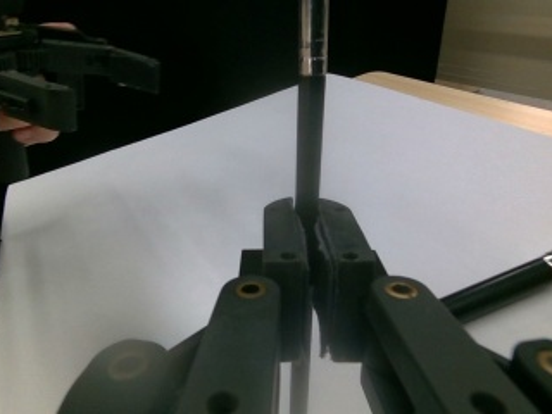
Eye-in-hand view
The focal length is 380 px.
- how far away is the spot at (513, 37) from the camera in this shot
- 133.6 cm
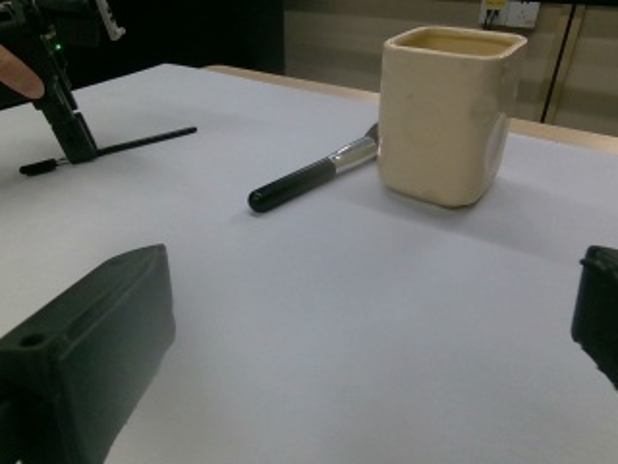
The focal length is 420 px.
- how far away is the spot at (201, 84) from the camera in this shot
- 59.4 cm
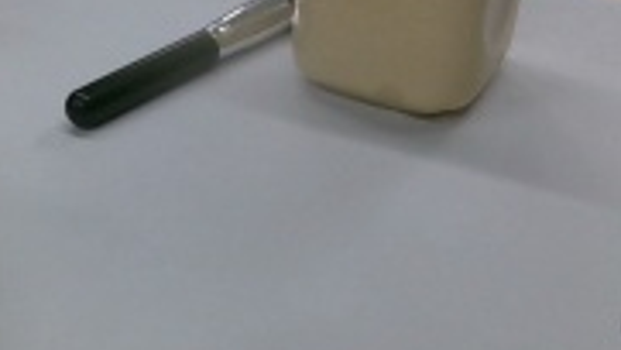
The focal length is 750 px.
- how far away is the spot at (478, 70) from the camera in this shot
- 31.1 cm
